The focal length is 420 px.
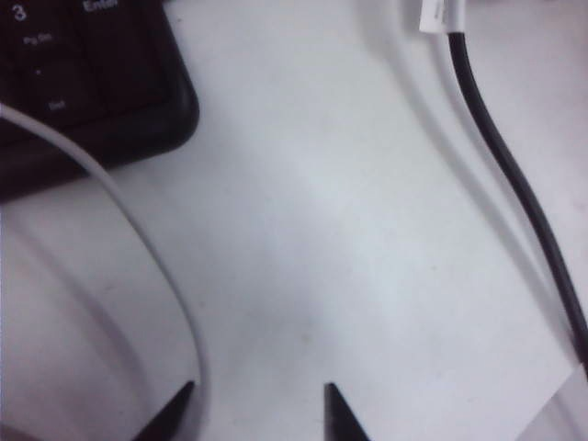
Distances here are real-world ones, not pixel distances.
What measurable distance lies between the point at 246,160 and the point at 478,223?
0.106 metres

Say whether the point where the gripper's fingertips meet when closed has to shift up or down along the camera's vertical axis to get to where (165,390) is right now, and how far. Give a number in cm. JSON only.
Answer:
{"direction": "down", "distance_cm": 2.1}

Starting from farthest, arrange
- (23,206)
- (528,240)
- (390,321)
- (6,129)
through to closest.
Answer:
(528,240) → (390,321) → (23,206) → (6,129)

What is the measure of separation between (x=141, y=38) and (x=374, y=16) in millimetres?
111

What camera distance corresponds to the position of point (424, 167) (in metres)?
0.185

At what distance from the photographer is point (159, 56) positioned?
125 mm

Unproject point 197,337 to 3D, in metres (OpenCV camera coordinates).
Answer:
(-0.037, 0.041, 0.149)

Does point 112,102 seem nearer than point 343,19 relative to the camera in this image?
Yes

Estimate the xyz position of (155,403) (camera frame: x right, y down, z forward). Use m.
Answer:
(-0.051, 0.063, 0.145)

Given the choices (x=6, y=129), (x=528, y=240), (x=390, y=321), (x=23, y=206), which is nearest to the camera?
(x=6, y=129)

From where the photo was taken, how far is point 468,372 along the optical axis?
0.575 ft

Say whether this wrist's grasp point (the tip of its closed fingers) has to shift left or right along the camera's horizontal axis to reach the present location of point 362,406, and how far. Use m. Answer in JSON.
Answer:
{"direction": "right", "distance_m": 0.033}

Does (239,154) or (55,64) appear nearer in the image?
(55,64)

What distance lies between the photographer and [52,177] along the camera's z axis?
0.400 ft

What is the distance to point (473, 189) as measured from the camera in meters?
0.189

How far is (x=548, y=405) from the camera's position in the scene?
0.598 ft

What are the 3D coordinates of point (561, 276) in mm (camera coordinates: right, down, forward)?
(114, 24, 184)

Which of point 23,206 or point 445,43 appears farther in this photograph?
point 445,43

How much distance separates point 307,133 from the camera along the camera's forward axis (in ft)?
0.569

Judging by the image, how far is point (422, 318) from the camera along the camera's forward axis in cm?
17.4

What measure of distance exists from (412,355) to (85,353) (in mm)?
122

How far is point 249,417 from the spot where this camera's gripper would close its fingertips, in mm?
67

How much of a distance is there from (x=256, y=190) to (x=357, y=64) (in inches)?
2.89

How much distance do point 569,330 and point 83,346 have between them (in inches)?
7.94

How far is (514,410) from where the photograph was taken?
17.8 centimetres

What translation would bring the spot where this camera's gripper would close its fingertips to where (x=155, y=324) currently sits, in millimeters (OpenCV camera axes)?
(-43, -1, 54)

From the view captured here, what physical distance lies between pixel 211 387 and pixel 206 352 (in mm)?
13
